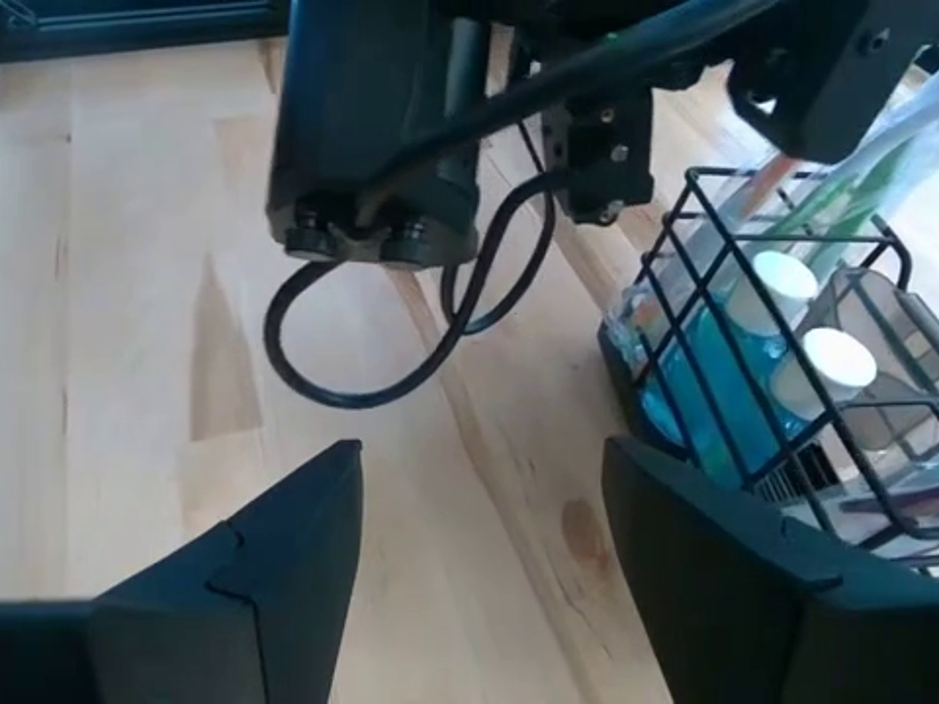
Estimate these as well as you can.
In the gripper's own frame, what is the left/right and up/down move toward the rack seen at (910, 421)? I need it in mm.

154 mm right; 43 mm down

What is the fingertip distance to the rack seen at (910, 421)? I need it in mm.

187 mm

